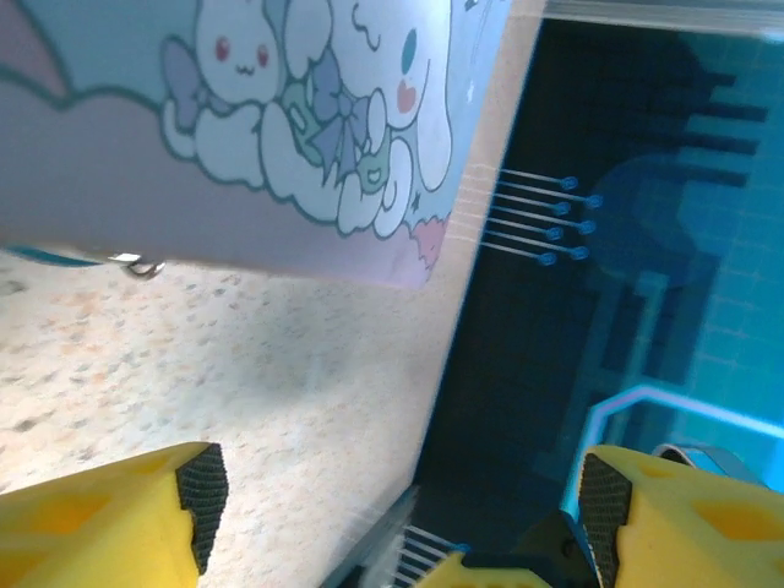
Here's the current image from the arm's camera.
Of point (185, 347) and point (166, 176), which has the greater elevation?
point (166, 176)
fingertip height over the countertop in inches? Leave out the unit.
3.7
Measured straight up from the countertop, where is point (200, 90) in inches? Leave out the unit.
2.9
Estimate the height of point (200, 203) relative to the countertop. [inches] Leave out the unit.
2.9
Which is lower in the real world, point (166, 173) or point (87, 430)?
point (87, 430)
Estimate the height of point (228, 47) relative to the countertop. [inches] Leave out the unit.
2.9
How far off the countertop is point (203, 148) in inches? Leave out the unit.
2.9
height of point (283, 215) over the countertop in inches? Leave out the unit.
2.9
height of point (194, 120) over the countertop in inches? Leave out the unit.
2.9
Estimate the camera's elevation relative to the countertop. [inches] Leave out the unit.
4.4
